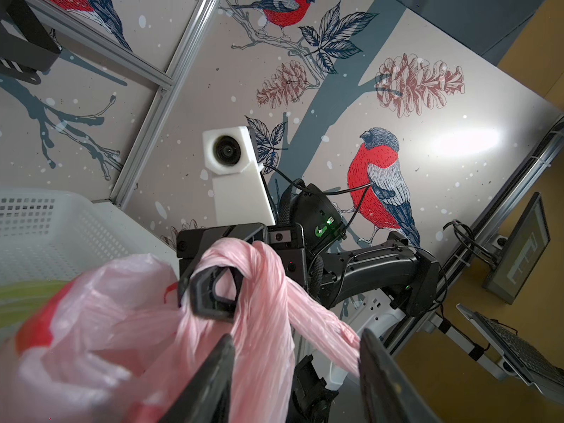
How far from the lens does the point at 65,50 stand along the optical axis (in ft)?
1.753

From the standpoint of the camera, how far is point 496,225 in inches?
24.93

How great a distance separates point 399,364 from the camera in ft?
2.658

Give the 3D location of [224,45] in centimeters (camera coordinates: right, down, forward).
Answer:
(-18.0, -48.6, 74.2)

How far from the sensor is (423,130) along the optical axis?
26.21 inches

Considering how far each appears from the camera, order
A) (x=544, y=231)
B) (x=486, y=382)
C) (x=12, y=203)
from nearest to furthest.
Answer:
(x=12, y=203), (x=544, y=231), (x=486, y=382)

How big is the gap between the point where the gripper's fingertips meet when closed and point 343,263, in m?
0.257

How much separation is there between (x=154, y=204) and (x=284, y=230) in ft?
2.668

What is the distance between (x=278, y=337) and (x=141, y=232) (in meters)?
0.791

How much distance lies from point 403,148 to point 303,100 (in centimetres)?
32.9

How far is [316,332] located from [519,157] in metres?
0.830

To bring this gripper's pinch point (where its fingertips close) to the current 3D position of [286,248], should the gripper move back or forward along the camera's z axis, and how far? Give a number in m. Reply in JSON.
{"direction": "forward", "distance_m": 0.098}

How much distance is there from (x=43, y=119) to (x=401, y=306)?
868 mm

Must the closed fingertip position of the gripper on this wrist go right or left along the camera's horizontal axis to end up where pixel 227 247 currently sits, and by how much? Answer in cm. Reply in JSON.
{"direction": "left", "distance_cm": 3.4}

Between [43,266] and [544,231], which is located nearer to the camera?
[43,266]

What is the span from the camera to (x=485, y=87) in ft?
2.018

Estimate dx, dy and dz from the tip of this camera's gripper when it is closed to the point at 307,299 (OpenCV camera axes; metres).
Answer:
(0.010, -0.001, 0.042)

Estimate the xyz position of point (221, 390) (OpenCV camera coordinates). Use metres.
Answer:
(-0.020, 0.057, 0.082)

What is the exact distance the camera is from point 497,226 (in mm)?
633

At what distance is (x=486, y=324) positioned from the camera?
0.514 meters

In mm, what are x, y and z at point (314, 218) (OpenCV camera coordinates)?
(37, 7, 269)

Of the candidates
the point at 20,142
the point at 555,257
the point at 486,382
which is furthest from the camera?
the point at 486,382

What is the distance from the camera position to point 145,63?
636mm

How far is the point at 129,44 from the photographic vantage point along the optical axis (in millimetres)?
630

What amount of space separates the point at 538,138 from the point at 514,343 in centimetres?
50.1

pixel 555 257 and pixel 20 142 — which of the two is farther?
pixel 555 257
